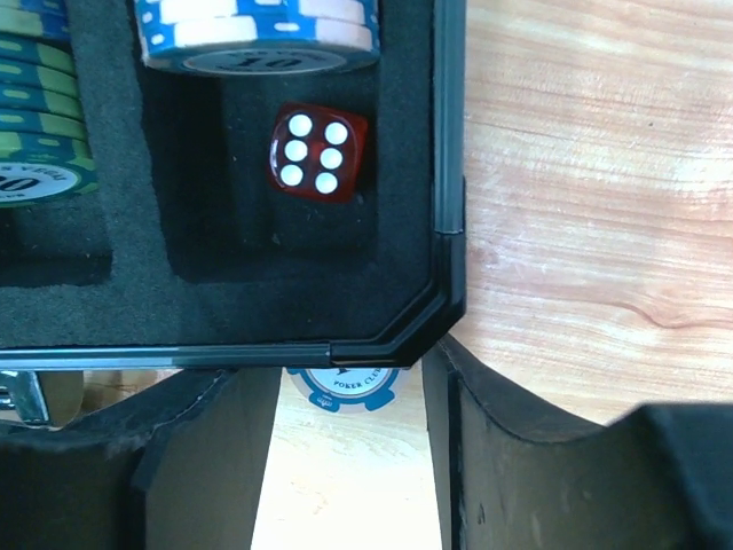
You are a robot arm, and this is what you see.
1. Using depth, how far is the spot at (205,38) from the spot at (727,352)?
I'd say 17 centimetres.
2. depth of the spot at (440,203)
Approximately 9 centimetres.
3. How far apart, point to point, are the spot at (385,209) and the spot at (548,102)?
I'd say 7 centimetres.
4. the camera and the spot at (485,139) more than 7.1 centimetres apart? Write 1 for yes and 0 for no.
1
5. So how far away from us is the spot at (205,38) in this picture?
Roughly 7 centimetres.
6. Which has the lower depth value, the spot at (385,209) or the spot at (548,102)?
The spot at (385,209) is nearer.
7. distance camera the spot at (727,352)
About 15 centimetres from the camera.
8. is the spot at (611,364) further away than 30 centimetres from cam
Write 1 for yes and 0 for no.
0
